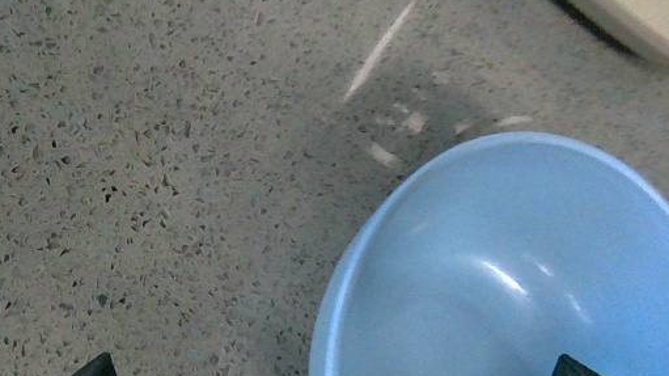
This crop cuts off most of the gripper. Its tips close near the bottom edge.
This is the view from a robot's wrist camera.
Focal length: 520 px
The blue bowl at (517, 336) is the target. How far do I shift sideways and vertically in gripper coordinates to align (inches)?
Right by 2.9 inches; down by 1.7 inches.
